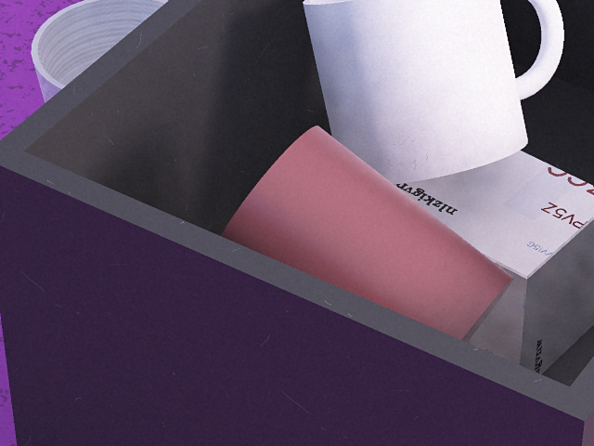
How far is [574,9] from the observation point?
3.673ft

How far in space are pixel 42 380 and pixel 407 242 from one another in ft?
0.564

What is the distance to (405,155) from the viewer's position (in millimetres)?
911

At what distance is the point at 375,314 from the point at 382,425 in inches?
1.84

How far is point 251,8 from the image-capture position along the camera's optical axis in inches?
37.68

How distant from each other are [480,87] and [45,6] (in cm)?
37.3

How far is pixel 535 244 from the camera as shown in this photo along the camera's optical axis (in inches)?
37.06

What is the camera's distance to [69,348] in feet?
2.882

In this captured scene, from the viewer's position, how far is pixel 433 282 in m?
0.831

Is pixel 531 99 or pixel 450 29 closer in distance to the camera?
pixel 450 29

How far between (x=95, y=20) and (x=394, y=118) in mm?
213

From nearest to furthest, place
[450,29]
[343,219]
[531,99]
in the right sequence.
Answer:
1. [343,219]
2. [450,29]
3. [531,99]

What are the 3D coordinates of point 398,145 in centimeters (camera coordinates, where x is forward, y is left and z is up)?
(91.1, -4.2, 3.2)

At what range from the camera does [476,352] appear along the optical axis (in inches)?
29.75

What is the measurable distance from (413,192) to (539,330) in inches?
3.24

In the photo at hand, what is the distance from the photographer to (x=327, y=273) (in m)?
0.834

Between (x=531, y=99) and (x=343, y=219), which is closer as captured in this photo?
(x=343, y=219)

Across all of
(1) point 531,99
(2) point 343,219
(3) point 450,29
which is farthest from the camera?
(1) point 531,99

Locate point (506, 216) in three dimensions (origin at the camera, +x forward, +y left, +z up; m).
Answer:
(0.956, -0.092, 0.003)

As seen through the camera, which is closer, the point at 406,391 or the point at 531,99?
the point at 406,391

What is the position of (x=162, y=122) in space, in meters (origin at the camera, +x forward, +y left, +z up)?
(0.926, 0.057, 0.043)

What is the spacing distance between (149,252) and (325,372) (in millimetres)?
80

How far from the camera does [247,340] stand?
0.809 m
